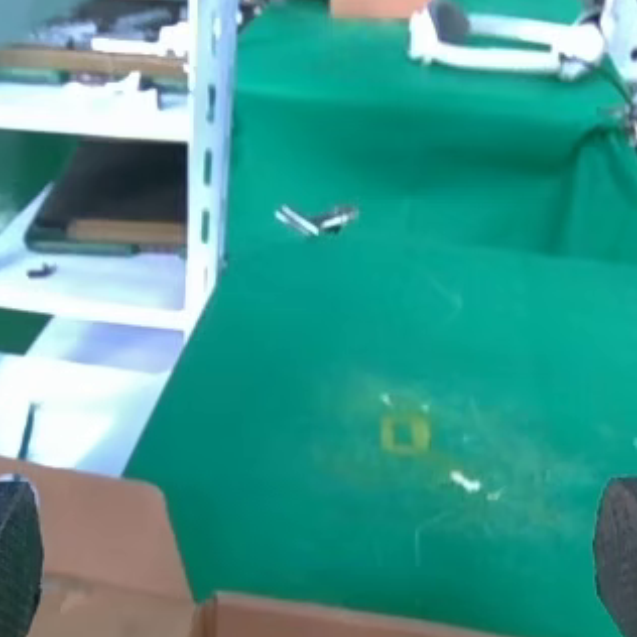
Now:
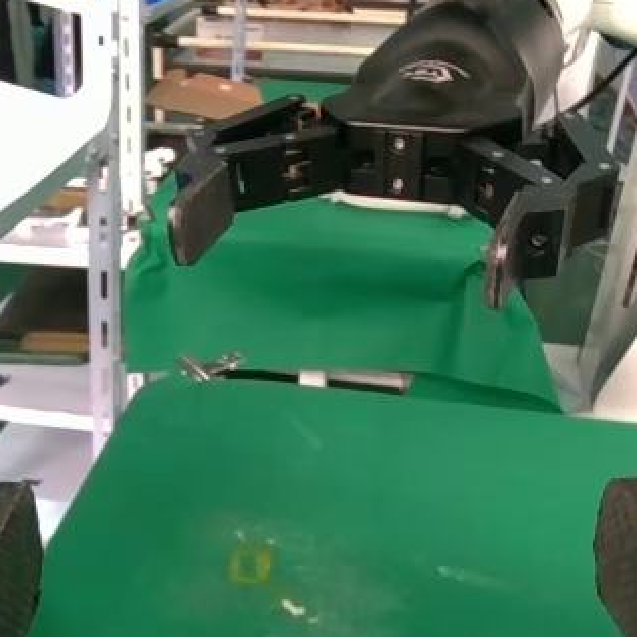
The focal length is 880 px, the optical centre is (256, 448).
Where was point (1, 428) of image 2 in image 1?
[47, 321]
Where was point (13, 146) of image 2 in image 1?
out of view
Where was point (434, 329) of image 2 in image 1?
[544, 203]
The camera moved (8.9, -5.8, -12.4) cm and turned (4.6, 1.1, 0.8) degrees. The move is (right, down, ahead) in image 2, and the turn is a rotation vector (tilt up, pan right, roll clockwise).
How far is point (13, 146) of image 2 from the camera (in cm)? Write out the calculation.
Same point in image 1: out of view, so can't triangulate
Depth ≈ 60.4 cm
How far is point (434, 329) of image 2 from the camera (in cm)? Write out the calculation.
Same point in image 1: (544, 203)
Lens distortion: small
Without the rotation = (544, 203) rotated by (-4.6, -1.1, -0.8) degrees = (517, 275)
Shift in x = 517 - 434 = 83 px
Pixels from centre = 517 - 256 = 261 px
Depth = (focal length * move right - pixels from centre * move ahead) / shift = (880 * 8.9 - 261 * (-12.4)) / 83 = (7832 - (-3236.4)) / 83 = 11068.4 / 83 = 133.4 cm
